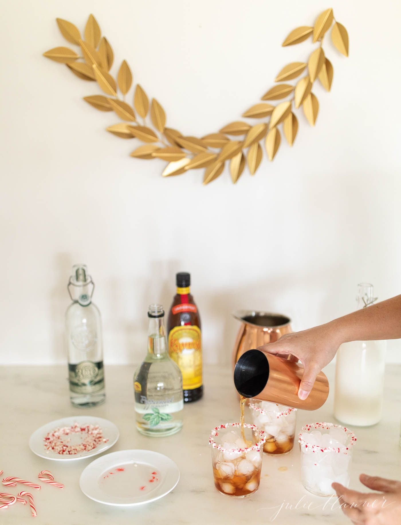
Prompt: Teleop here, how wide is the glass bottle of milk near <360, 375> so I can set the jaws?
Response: Looks like 0.09 metres.

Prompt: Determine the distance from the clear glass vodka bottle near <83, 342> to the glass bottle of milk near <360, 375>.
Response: Estimated: 0.57 metres.

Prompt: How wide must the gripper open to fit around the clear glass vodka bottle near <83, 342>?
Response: Probably around 0.07 metres.

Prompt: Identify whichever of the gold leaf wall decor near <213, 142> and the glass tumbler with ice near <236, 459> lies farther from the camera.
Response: Farther: the gold leaf wall decor

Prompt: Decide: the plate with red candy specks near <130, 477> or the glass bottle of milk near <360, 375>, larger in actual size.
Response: The glass bottle of milk, I'd say.

